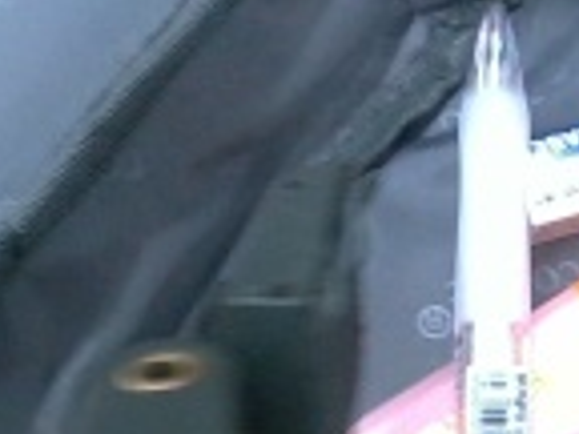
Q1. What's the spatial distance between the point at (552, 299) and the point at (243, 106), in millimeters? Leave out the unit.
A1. 66

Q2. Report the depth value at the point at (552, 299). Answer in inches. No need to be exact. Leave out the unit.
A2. 6

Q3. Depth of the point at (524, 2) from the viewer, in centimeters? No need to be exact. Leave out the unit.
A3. 19

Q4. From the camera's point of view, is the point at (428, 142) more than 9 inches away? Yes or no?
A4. No.

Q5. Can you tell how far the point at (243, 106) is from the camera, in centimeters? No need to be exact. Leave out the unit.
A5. 16

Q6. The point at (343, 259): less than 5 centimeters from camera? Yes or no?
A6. No.

